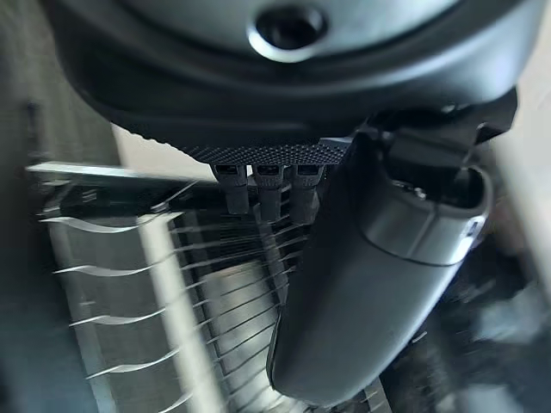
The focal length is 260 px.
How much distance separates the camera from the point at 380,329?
Roughly 7.5 centimetres from the viewpoint.
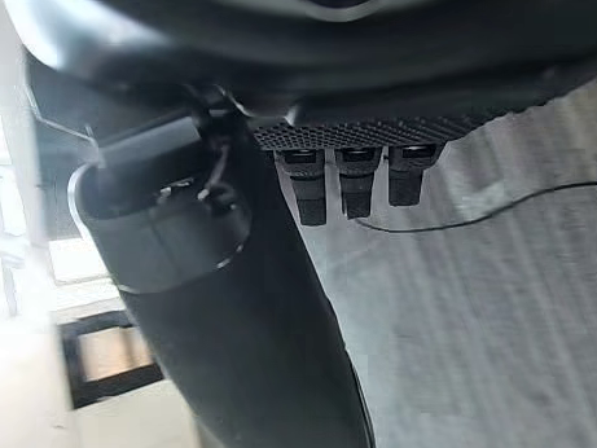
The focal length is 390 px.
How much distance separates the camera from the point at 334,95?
Roughly 5.8 centimetres from the viewpoint.
